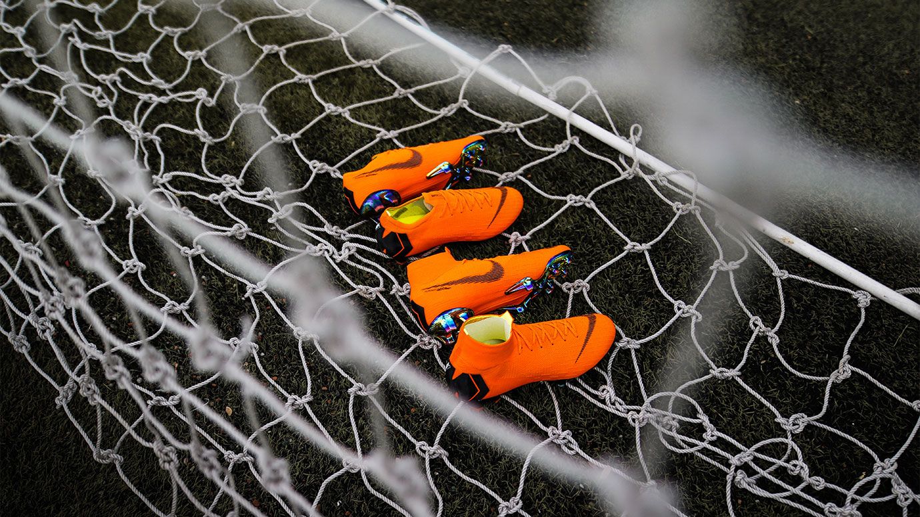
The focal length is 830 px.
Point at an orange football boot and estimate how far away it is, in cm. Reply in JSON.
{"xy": [525, 352], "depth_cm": 124.7}
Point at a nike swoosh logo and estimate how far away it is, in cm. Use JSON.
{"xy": [473, 279], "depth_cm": 130.2}
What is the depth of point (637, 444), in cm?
123.8
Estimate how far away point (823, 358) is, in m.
1.326
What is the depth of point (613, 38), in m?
1.724
